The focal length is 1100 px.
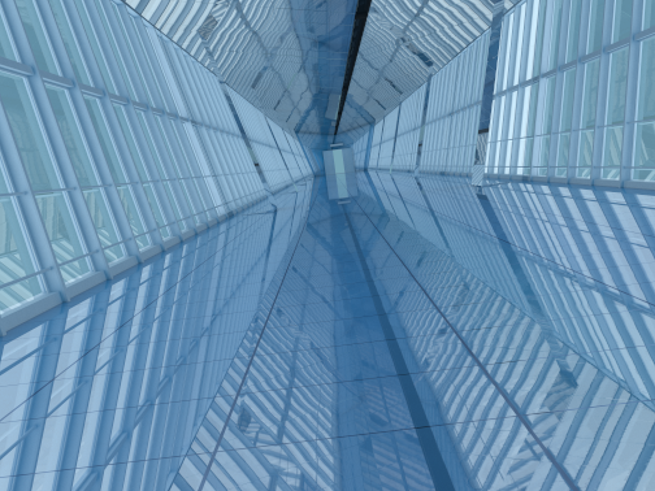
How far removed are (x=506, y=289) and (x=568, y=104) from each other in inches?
1192

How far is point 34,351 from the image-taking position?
7.26 metres

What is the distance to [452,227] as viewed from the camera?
13695 mm

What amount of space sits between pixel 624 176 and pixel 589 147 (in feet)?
53.2

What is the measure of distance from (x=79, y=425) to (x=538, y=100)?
2234 centimetres

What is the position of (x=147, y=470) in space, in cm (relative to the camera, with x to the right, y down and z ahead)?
(-58, 67, 400)

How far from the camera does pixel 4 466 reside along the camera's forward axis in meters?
4.30

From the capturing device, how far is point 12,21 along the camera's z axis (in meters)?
12.1

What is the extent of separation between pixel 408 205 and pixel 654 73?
41.9 ft

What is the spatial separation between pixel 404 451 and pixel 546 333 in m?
2.00

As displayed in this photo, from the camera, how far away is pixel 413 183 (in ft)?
119

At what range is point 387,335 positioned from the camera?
619cm

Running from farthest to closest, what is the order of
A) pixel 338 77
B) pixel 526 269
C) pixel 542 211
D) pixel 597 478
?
pixel 338 77 > pixel 542 211 > pixel 526 269 > pixel 597 478

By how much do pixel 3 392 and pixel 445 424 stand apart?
8.54 feet

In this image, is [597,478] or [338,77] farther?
[338,77]

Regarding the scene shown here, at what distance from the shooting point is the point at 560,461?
11.6 ft

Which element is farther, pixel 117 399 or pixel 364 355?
pixel 364 355

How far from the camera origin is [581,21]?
22.0 metres

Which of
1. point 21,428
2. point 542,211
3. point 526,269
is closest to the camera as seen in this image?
point 21,428

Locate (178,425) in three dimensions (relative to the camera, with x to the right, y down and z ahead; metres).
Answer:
(-0.56, 0.63, 4.63)

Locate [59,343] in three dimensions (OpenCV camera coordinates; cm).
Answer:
(-167, 58, 749)

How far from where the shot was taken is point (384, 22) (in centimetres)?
2412

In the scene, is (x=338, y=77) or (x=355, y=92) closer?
(x=338, y=77)
